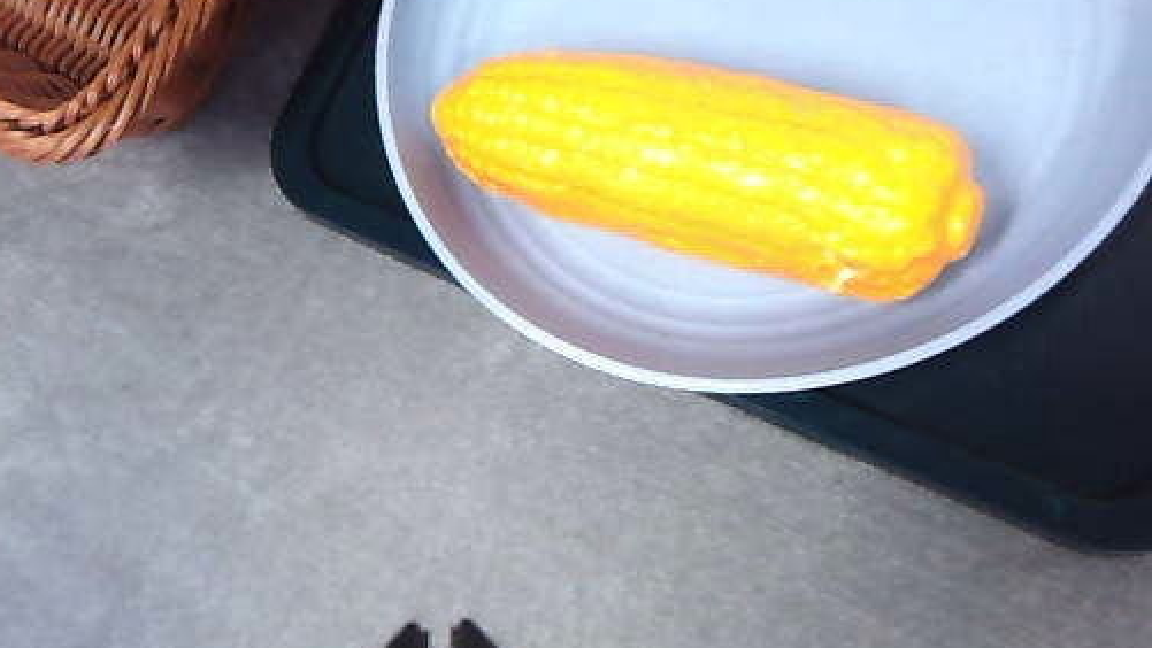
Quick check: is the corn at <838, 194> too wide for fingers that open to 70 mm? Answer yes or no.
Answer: no
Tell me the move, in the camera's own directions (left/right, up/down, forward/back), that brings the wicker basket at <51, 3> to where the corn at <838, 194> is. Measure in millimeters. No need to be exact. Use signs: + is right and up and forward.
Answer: +218, -90, -124
